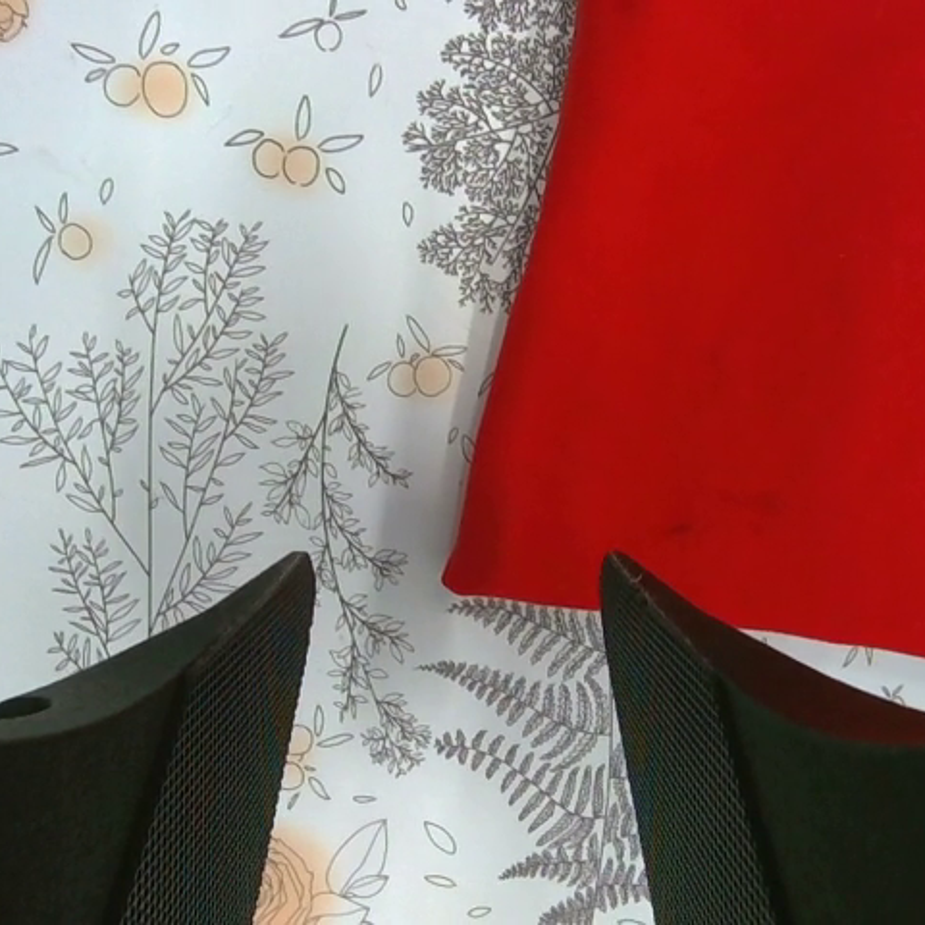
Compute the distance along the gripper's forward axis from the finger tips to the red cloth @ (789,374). 6.3cm ahead.
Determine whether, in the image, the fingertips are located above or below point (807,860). The fingertips appear above point (807,860) in the image.
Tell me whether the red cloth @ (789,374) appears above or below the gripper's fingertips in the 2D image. The red cloth @ (789,374) appears above the gripper's fingertips in the 2D image.
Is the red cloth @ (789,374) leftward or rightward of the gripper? For the red cloth @ (789,374), it's right.
